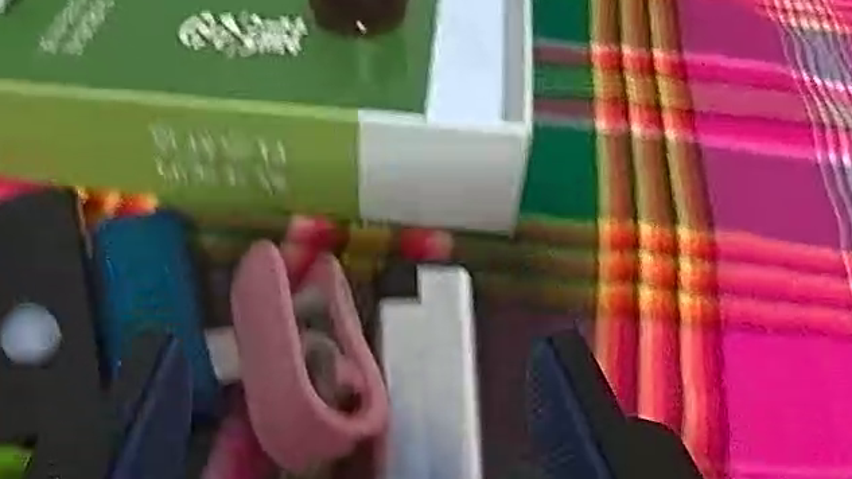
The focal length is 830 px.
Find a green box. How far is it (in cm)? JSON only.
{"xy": [451, 164], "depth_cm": 18.3}
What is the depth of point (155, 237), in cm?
18.1
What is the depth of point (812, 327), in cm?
17.4
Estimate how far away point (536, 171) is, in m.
0.215
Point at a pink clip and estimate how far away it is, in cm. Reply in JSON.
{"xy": [302, 431], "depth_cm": 14.4}
